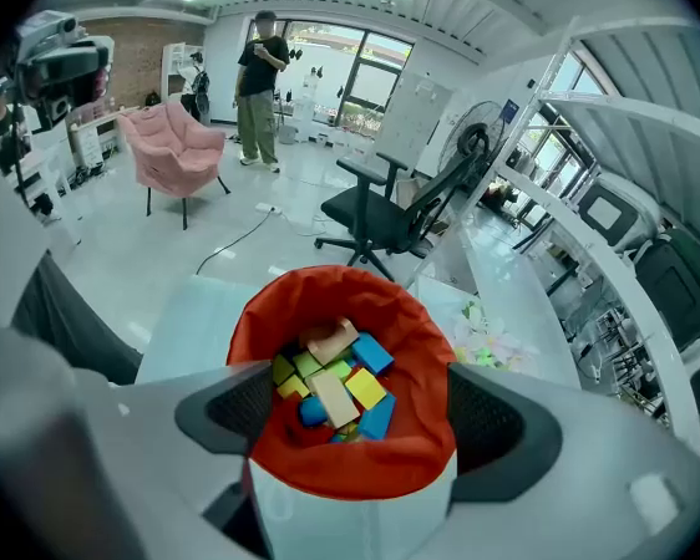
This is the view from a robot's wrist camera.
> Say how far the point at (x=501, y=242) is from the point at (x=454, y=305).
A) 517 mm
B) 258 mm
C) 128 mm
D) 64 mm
A) 517 mm
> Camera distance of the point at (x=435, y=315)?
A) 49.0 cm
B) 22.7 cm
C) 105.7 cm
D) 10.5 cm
C) 105.7 cm
